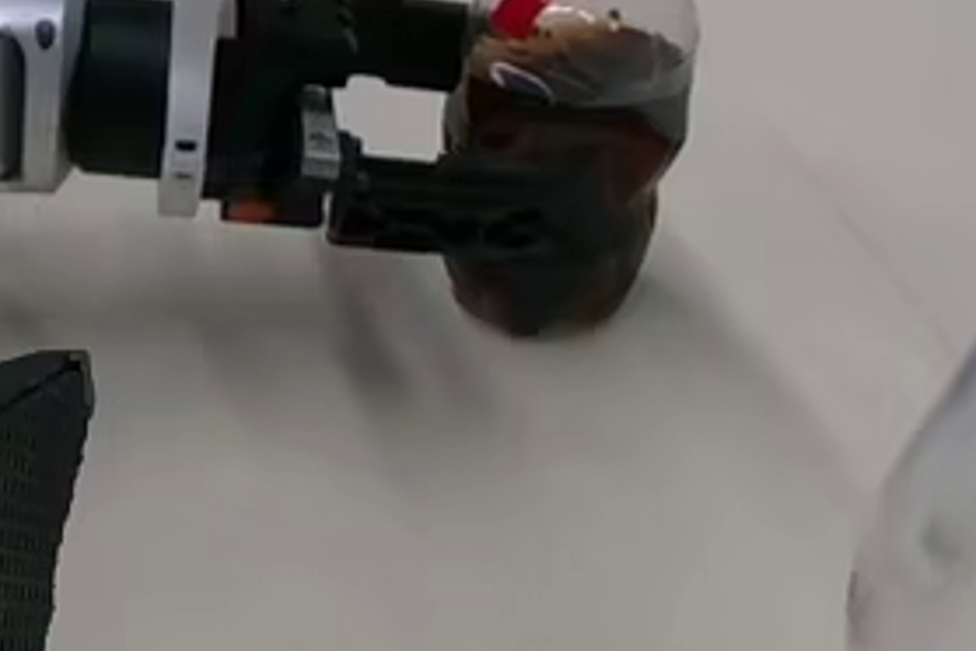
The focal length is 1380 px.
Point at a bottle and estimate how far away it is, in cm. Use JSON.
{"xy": [585, 19], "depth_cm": 36.8}
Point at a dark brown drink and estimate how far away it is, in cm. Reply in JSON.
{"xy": [585, 103], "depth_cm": 37.2}
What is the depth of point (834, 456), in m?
0.391
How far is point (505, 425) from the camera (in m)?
0.389
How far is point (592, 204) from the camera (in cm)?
39.1
